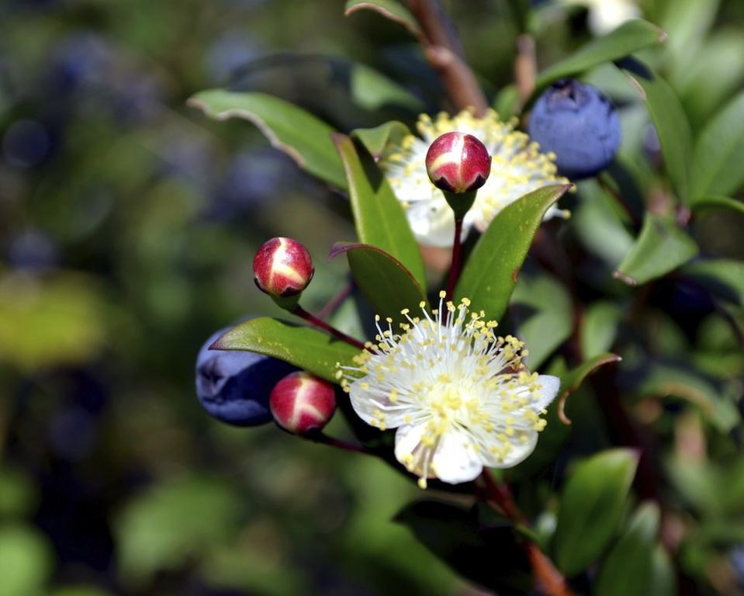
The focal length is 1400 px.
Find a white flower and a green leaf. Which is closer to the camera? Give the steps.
White flower: at (450, 393), depth ≈ 14.3 cm
Green leaf: at (279, 128), depth ≈ 16.4 cm
Compare the depths: 14.3 < 16.4
Closer to the camera: white flower
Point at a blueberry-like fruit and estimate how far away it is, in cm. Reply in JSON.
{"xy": [237, 383], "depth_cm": 15.0}
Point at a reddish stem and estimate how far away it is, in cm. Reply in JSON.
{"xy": [455, 259], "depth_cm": 13.9}
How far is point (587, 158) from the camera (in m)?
0.16
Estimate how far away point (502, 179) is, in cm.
15.5
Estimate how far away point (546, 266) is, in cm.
17.1
